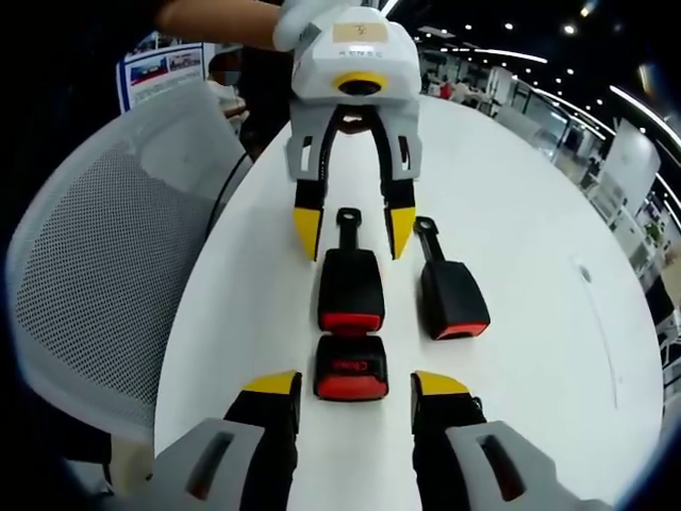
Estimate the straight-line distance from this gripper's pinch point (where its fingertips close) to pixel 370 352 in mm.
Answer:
23

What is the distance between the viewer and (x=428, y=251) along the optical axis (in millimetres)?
232

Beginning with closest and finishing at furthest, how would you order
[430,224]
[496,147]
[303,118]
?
[303,118] → [430,224] → [496,147]

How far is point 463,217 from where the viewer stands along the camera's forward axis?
11.48 inches

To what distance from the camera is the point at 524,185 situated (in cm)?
41.0

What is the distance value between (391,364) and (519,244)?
271 millimetres

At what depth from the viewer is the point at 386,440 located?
0.13 meters

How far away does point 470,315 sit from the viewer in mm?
162

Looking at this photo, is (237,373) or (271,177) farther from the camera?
(271,177)

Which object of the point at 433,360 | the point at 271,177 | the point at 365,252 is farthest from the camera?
the point at 271,177

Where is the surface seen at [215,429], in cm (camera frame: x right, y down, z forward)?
(-4.0, 5.0, 4.6)

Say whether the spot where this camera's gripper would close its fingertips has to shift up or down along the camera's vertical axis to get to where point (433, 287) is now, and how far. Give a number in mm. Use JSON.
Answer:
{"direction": "up", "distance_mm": 42}

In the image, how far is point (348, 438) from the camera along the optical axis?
0.13 m

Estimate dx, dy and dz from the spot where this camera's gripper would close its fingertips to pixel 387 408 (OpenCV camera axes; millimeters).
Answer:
(26, 47, 19)

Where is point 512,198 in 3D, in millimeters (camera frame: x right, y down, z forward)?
(331, -133, 355)

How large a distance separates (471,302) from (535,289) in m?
0.15

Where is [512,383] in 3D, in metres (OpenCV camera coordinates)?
(0.156, 0.114, 0.151)

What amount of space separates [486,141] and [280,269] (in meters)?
0.81

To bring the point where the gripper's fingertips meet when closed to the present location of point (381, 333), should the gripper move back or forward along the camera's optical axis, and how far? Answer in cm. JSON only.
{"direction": "forward", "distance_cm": 5.8}

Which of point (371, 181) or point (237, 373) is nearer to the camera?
point (237, 373)

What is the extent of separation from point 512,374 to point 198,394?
0.28m

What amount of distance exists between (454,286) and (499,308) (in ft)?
0.26

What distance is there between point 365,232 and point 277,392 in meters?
0.20

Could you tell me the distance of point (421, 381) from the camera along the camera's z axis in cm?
9.1

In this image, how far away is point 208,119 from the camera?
0.24m

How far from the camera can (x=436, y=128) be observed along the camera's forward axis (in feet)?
1.91

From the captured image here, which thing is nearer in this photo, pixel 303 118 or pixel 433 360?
pixel 303 118
